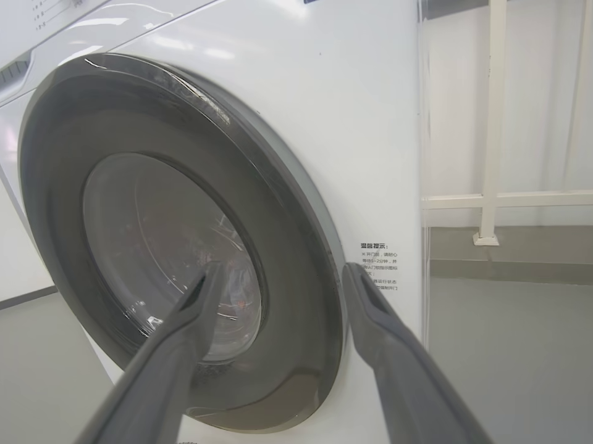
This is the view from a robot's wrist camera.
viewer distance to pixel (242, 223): 26.2 centimeters.
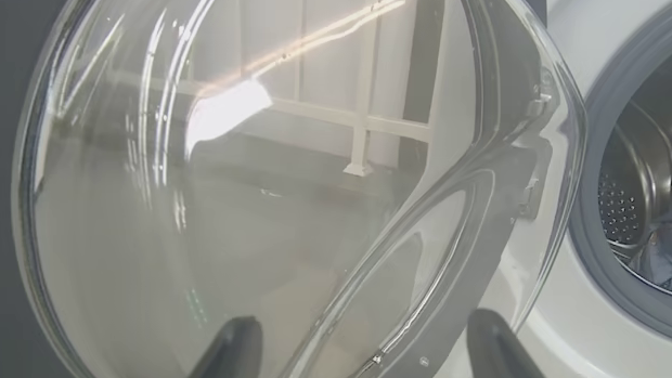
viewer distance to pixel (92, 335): 19.5 centimeters.
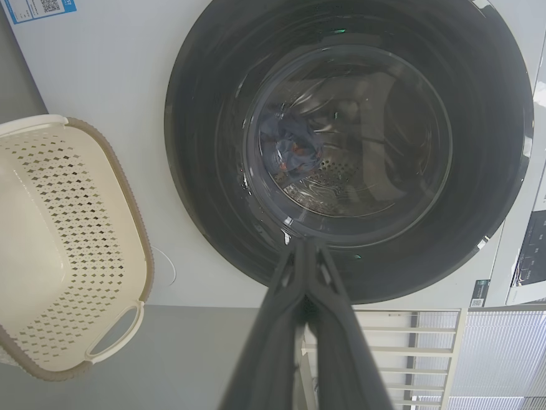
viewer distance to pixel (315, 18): 32.4 centimeters.
